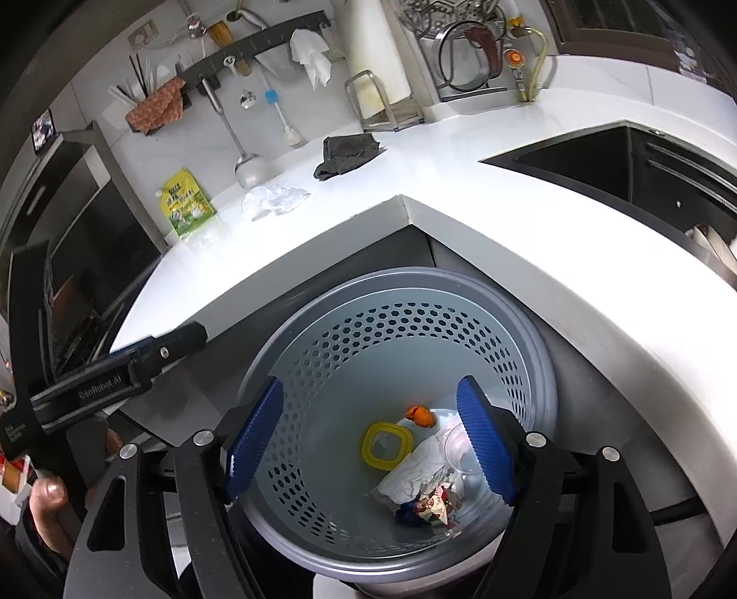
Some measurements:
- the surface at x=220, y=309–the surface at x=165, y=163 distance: 669 millimeters.
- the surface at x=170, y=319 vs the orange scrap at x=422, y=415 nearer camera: The surface at x=170, y=319.
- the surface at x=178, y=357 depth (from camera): 140 millimeters.
